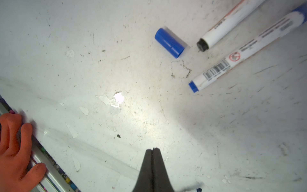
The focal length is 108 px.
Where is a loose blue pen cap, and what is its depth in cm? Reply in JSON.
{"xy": [169, 42], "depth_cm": 11.8}
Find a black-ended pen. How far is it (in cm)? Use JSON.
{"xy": [224, 28], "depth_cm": 10.3}
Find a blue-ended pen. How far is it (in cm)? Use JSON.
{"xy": [241, 54], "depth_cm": 10.1}
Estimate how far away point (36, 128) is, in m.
0.203
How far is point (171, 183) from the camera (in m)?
0.151
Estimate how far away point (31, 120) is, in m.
0.203
